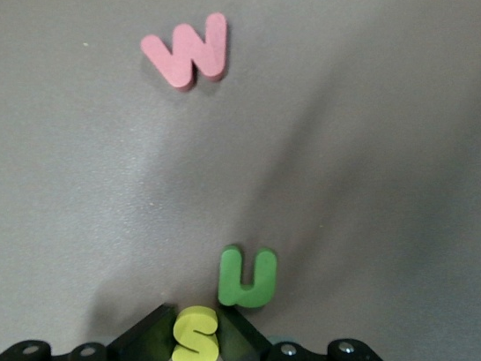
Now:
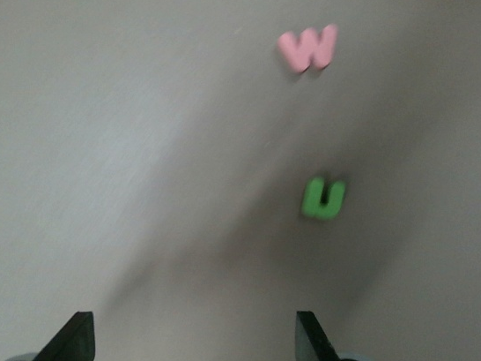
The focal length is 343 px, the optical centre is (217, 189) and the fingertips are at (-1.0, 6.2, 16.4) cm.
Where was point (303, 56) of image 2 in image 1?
[182, 66]
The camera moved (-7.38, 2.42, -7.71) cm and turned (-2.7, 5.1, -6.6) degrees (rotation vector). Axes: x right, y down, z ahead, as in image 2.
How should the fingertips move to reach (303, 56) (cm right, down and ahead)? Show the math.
In image 1: (182, 66)
Lens distortion: small
Without the rotation = (182, 66) rotated by (2.7, -5.1, 6.6) degrees = (166, 41)
Parallax in x = 166 − 303 = -137 px
Pixels from centre = 166 − 217 = -51 px
Depth = (focal length × move right − pixels from centre × move ahead) ÷ parallax = (343 × (-7.38) − (-51) × (-7.71)) ÷ (-137) = (-2531.34 − 393.21) ÷ (-137) = -2924.55 ÷ (-137) = 21.3 cm
Right of the camera = (x − centre x) × depth ÷ focal length = (303 − 217) × 21.3 ÷ 343 = 5.3 cm
Down from the camera = (y − centre y) × depth ÷ focal length = (56 − 189) × 21.3 ÷ 343 = -8.3 cm
From the fingertips = (right, down, depth) − fingertips = (5.3, -8.3, 21.3) − (-1.0, 6.2, 16.4) = (6.3, -14.5, 4.9) cm
Is that point where the fingertips would close? no
